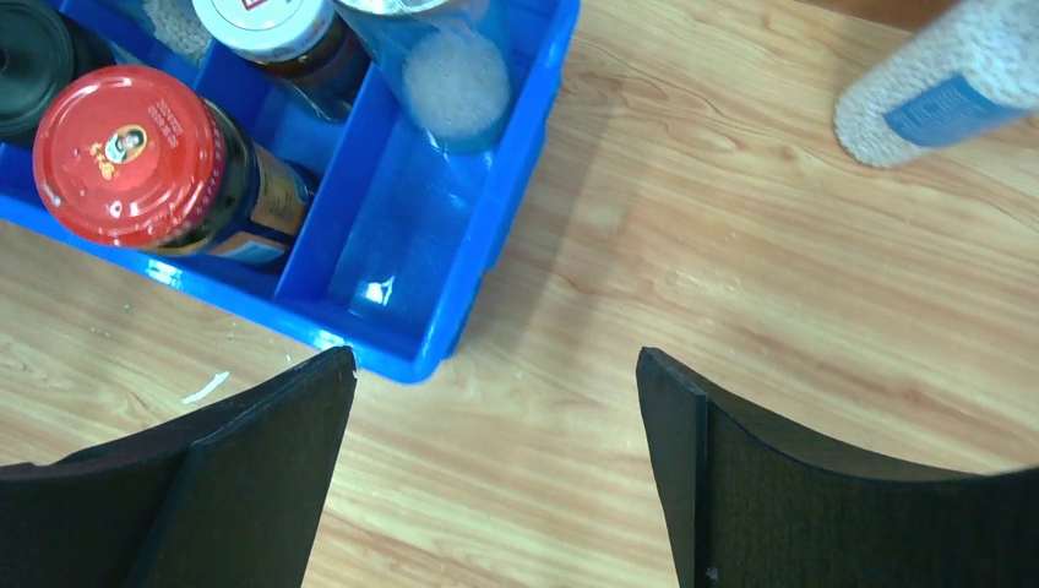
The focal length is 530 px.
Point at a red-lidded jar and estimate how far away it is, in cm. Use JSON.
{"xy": [157, 178], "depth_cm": 18.2}
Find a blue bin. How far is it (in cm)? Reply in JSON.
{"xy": [373, 290], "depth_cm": 32.0}
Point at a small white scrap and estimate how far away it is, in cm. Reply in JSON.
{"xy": [222, 376], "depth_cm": 32.3}
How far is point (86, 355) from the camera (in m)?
0.327
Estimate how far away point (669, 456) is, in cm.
11.9
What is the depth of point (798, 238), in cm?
31.4
